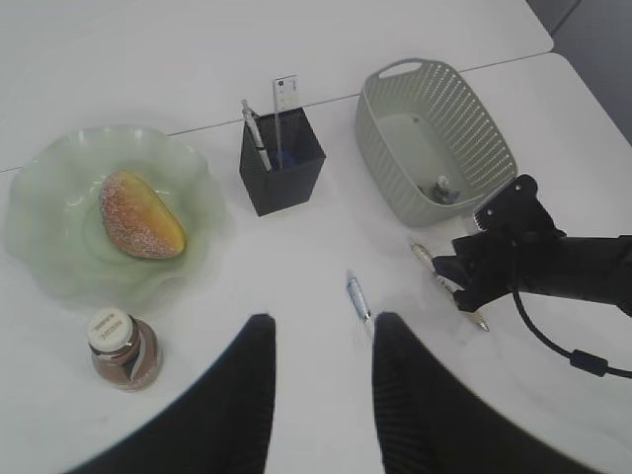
What's the spatial distance between pixel [434, 30] and pixel [568, 396]? (in centimetres) 60.9
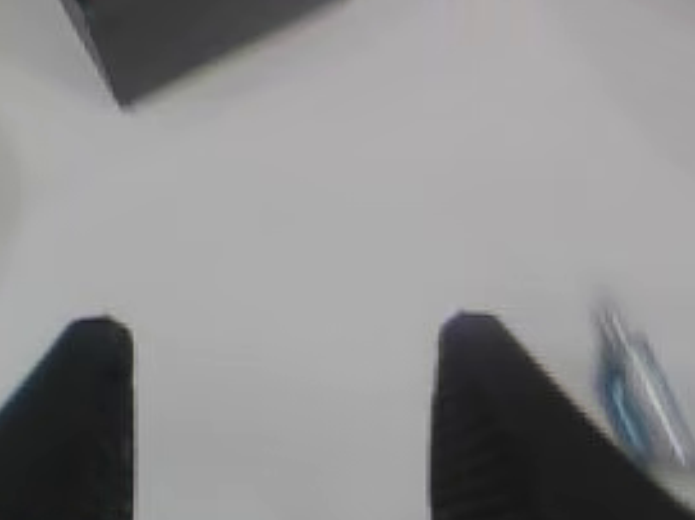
What's the spatial distance between pixel [19, 93] and pixel [214, 426]? (in centimetres) 10.1
